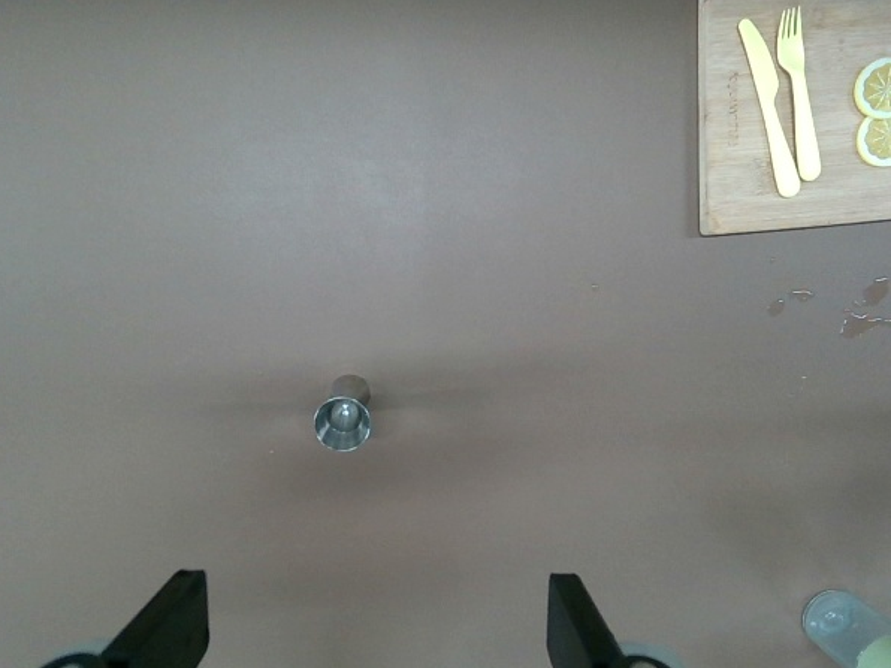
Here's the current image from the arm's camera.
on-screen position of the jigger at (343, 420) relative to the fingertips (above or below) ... above
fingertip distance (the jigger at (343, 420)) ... 0.346 meters
